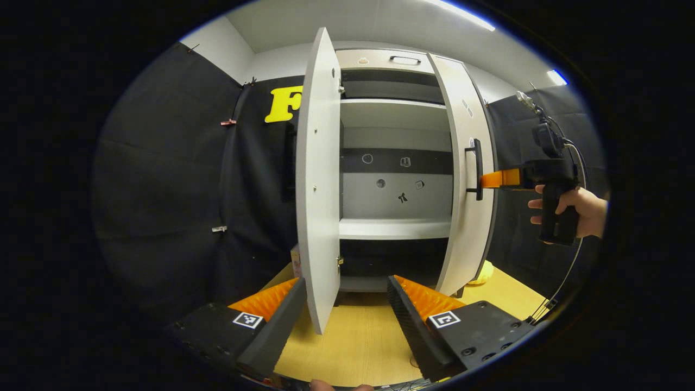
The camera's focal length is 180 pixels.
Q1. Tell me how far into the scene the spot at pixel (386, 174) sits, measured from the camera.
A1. Estimated at 714 millimetres.

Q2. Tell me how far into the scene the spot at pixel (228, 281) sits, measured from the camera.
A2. Estimated at 710 millimetres.

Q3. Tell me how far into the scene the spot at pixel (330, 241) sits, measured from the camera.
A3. Estimated at 359 millimetres.

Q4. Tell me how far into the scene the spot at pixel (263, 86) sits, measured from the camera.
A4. Estimated at 870 millimetres.

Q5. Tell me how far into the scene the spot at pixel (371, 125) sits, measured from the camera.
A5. Estimated at 678 millimetres.

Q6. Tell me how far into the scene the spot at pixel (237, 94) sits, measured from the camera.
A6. Estimated at 797 millimetres.

